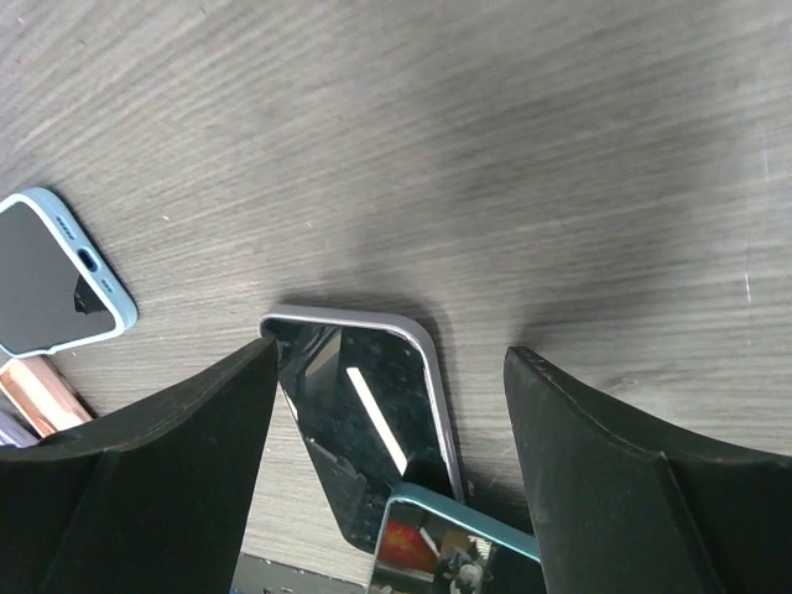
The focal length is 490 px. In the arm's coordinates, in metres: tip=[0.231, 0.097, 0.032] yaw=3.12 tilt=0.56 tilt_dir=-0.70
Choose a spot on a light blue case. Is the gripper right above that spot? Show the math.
Light blue case: at (51, 209)
Going straight down, the gripper lands at: (400, 341)
Offset right in the image ≈ -0.167 m
Offset up in the image ≈ 0.017 m
Image right, in the arm's axes = (cos(yaw), sin(yaw)) = (cos(3.12), sin(3.12)) = (-1.000, 0.022)
Image up, in the arm's axes = (-sin(yaw), cos(yaw)) = (-0.022, -1.000)
Move = offset right × image right + offset up × image up = -0.167 × (-1.000, 0.022) + 0.017 × (-0.022, -1.000) = (0.167, -0.021) m
Target = tip + move = (0.231, 0.097) + (0.167, -0.021) = (0.398, 0.076) m
Length of the move = √(0.167² + (-0.021)²) = 0.168 m
Lined up (within 0.02 m)? 0.168 ≥ 0.02, so no
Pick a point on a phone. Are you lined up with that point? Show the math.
Phone: at (64, 300)
Going straight down, the gripper lands at: (400, 341)
Offset right in the image ≈ -0.186 m
Offset up in the image ≈ -0.034 m, after correcting for the viewing angle (in raw pixels, the point is above the landing spot)
Image right, in the arm's axes = (cos(yaw), sin(yaw)) = (cos(3.12), sin(3.12)) = (-1.000, 0.022)
Image up, in the arm's axes = (-sin(yaw), cos(yaw)) = (-0.022, -1.000)
Move = offset right × image right + offset up × image up = -0.186 × (-1.000, 0.022) + (-0.034) × (-0.022, -1.000) = (0.187, 0.030) m
Target = tip + move = (0.231, 0.097) + (0.187, 0.030) = (0.418, 0.127) m
Length of the move = √(0.187² + 0.030²) = 0.189 m
Lined up (within 0.02 m)? 0.189 ≥ 0.02, so no
